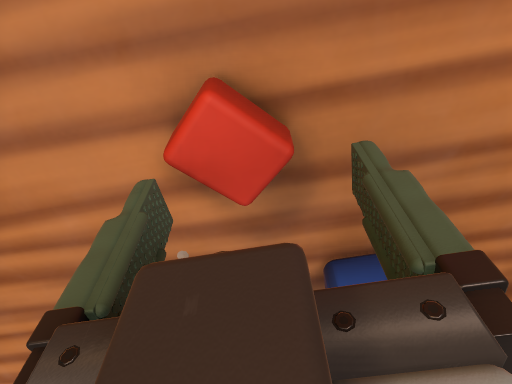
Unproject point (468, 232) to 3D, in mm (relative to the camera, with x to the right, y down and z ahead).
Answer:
(169, 32, 251)

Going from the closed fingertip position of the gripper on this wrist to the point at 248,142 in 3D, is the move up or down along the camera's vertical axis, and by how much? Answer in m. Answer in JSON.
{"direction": "up", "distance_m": 0.022}

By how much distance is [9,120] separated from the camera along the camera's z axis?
0.191 m

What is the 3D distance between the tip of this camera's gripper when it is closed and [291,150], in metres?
0.030

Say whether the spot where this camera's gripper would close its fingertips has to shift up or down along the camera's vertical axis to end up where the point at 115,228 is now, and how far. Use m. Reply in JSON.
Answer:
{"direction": "down", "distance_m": 0.018}

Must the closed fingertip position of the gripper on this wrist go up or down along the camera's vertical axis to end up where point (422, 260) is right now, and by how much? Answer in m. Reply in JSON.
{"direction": "down", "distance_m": 0.022}

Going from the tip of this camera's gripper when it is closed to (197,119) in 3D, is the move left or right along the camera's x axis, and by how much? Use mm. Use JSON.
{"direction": "left", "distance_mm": 29}

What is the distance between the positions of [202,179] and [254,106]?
51mm

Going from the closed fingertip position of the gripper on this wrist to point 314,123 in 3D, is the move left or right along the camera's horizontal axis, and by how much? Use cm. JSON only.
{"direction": "right", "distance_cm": 3.7}

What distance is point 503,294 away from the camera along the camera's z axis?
0.241ft

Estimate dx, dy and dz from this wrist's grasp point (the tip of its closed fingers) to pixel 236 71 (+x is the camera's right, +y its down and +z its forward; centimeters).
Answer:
(-1.1, -6.4, 2.0)

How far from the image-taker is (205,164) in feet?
0.566

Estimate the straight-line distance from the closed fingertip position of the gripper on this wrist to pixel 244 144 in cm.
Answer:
2.3

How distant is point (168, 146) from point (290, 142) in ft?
0.217

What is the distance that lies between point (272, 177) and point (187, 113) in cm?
5.8

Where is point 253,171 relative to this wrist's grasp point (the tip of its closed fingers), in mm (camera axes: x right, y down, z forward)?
(-1, -8, 17)

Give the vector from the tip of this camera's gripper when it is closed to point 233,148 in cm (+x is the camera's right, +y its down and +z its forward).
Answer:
(-1.2, -1.9, 0.9)

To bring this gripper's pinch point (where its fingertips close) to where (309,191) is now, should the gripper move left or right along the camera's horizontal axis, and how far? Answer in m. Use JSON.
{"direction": "right", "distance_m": 0.039}

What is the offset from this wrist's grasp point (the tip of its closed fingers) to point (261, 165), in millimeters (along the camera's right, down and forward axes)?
(3, -11, 15)

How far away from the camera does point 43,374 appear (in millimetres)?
68
